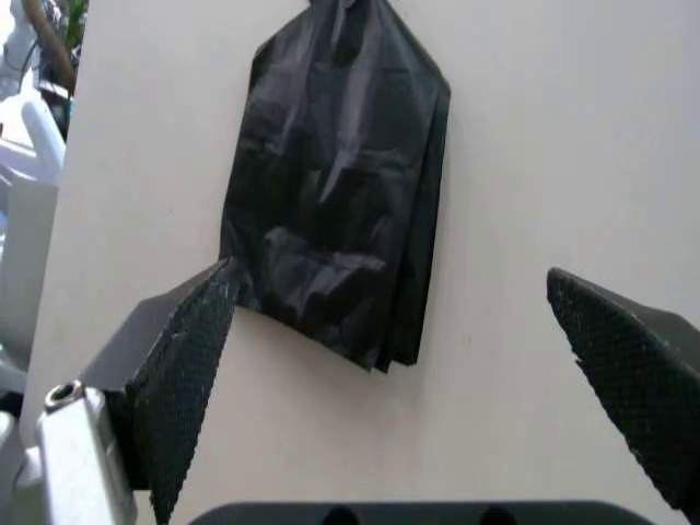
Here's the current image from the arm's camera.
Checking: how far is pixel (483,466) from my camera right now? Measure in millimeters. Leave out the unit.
432

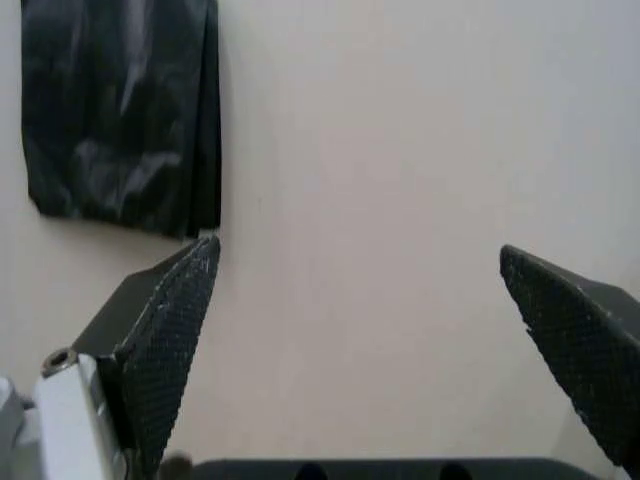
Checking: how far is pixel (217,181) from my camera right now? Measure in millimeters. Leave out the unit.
503

